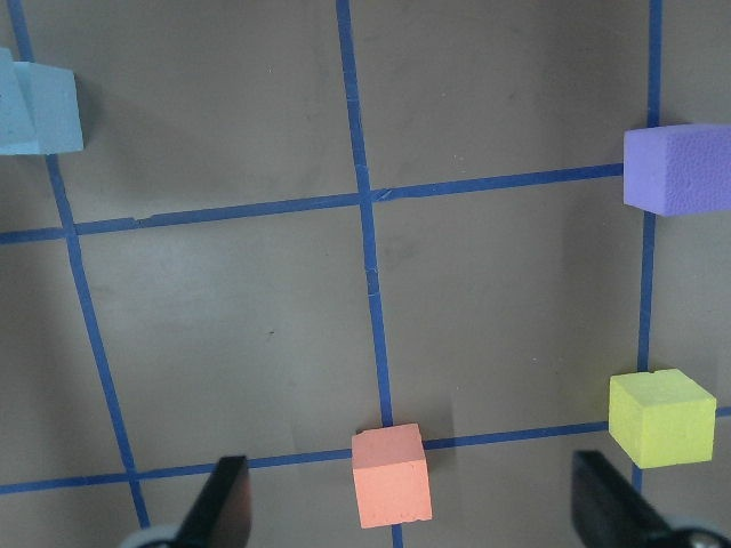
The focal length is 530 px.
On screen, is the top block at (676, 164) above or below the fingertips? above
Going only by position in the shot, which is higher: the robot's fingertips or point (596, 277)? point (596, 277)
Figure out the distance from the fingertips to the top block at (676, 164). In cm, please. approx. 32.0 cm
